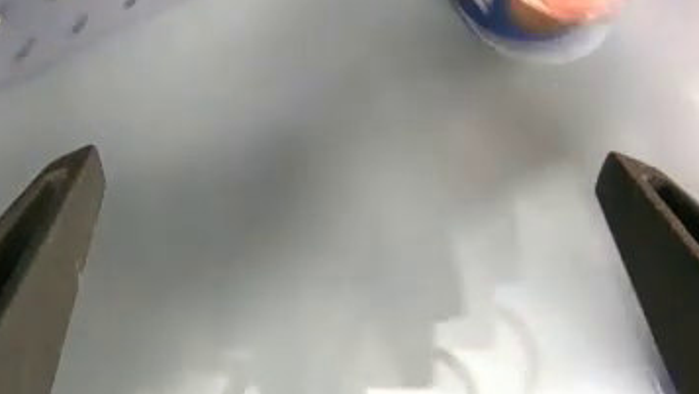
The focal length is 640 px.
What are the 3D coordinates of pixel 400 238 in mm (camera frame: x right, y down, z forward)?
(20, 17, 261)

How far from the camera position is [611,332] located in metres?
0.250

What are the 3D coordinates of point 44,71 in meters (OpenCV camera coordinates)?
(-0.141, -0.058, 0.285)

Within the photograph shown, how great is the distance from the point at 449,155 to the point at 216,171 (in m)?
0.099

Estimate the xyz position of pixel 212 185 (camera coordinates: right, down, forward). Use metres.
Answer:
(-0.058, -0.005, 0.268)

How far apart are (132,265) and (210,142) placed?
62mm

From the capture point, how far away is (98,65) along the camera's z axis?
0.287m

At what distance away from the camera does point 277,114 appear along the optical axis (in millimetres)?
280

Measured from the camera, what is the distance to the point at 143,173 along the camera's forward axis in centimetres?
26.9

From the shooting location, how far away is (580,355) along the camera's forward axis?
9.70 inches

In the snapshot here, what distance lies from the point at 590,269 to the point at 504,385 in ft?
0.191

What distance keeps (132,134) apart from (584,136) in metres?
0.194

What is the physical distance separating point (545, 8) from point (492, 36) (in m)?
0.030

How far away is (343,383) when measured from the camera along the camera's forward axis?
0.240m

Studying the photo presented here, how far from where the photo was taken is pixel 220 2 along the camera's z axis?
298 millimetres

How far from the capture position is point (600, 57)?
0.291 m

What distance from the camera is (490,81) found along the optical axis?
286mm

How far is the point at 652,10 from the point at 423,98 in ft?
0.376
